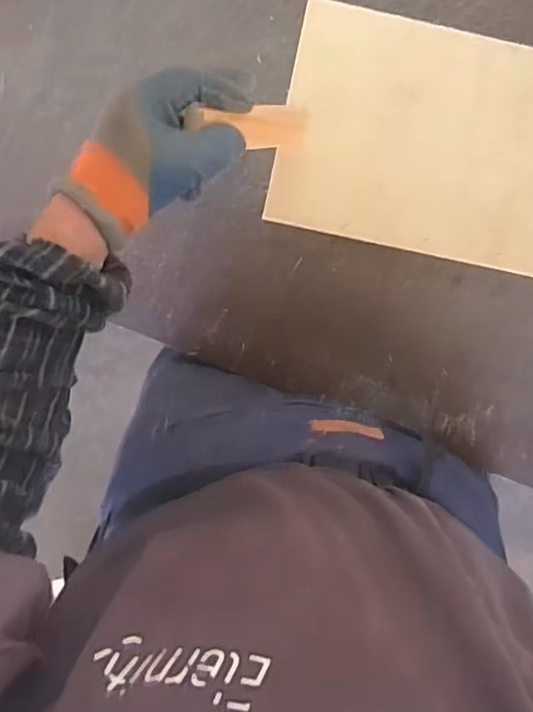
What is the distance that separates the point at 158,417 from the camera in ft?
1.751

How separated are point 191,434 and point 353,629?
245 millimetres

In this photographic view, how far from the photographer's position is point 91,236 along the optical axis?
37.9 cm

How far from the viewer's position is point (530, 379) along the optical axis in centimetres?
60.5

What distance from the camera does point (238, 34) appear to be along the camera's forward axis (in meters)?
0.528

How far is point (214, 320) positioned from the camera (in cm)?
62.0

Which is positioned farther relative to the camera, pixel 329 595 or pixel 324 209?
pixel 324 209

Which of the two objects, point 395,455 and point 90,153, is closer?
point 90,153

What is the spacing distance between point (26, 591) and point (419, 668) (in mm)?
185

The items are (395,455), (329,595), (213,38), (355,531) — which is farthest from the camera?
(213,38)

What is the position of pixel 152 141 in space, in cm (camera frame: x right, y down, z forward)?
(-7.3, -14.0, 36.0)

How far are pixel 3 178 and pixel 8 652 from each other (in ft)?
1.557

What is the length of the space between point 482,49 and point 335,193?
8.22 inches

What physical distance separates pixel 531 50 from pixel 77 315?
0.484 m

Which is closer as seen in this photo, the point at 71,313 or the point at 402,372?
the point at 71,313

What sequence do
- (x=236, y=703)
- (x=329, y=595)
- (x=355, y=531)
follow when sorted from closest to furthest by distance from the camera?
(x=236, y=703), (x=329, y=595), (x=355, y=531)

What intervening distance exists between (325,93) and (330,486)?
36.6cm

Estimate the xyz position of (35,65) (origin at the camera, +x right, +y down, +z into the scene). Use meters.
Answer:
(-0.230, -0.292, 0.555)

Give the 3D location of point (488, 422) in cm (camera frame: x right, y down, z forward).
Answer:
(24.4, 6.8, 62.2)

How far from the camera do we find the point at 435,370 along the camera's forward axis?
0.608 meters

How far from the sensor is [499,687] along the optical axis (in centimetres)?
27.2

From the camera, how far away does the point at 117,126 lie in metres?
0.366

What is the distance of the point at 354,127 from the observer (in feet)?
1.740
